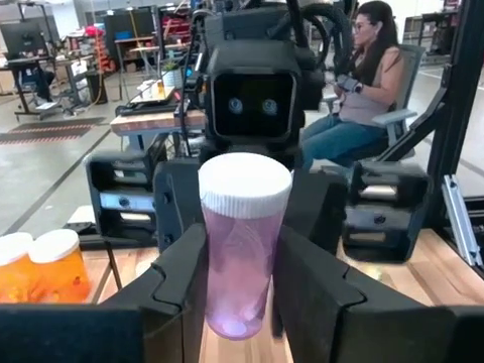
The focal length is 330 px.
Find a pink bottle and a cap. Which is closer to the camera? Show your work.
Pink bottle: pixel (245, 179), depth ≈ 9.1 cm
Cap: pixel (54, 245), depth ≈ 31.3 cm
Depths: 9.1 < 31.3
Closer to the camera: pink bottle
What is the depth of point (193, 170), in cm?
17.0
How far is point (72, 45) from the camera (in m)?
5.59
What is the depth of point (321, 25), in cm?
22.9
